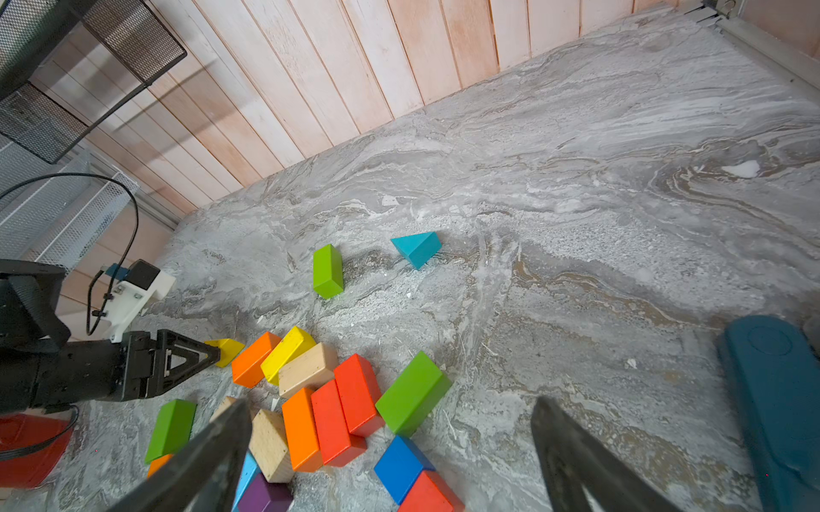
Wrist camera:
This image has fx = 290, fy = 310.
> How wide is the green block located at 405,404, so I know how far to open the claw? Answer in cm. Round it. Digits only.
4
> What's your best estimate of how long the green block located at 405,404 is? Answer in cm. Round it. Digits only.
6
